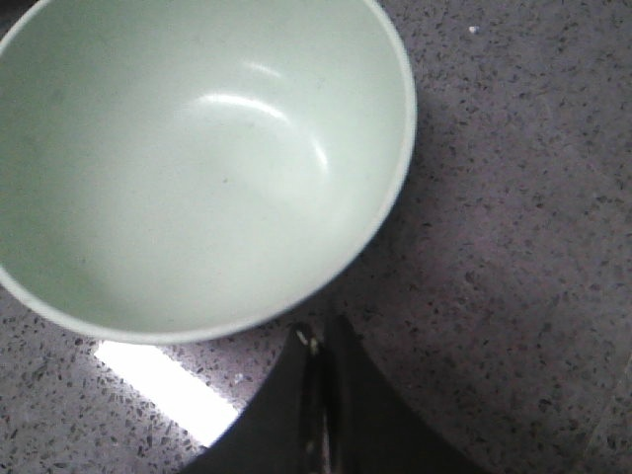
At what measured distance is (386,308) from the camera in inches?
6.56

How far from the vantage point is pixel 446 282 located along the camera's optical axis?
0.168m

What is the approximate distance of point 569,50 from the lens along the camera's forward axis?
19.5 centimetres

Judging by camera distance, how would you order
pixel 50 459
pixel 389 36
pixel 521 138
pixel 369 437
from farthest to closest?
pixel 521 138, pixel 50 459, pixel 389 36, pixel 369 437

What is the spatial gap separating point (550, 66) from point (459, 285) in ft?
0.321

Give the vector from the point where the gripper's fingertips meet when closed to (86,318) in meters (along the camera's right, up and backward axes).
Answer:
(-0.059, 0.009, -0.004)

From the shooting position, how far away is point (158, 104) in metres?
0.187

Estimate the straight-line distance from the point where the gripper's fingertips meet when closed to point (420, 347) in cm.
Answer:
5.6

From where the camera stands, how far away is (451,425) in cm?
15.3

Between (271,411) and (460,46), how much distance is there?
17.3 centimetres

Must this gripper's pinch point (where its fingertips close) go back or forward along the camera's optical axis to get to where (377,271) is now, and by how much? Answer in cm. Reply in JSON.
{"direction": "forward", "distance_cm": 5.4}

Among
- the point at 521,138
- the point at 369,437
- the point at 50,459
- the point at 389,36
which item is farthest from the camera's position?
the point at 521,138

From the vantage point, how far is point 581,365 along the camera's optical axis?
156mm

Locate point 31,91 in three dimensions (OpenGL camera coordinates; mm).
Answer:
(-91, 43, -154)

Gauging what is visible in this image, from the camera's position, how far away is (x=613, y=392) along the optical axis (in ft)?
0.500

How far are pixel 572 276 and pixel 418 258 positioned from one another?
5.1 centimetres

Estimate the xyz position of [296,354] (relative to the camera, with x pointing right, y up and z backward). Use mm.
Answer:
(-4, -25, -96)

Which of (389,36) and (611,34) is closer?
(389,36)

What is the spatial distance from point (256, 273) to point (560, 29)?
15.7cm

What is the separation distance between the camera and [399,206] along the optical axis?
0.587 feet

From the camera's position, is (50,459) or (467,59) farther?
(467,59)

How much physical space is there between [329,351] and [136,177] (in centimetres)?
11.8

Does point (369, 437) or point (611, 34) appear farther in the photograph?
point (611, 34)

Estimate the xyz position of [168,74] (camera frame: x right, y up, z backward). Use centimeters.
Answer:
(-5.7, 5.8, -18.5)

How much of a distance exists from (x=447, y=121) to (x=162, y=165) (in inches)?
4.39

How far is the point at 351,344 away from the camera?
9.9cm

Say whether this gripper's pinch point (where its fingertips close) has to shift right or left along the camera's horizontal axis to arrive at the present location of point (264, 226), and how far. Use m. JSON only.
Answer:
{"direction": "left", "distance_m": 0.021}
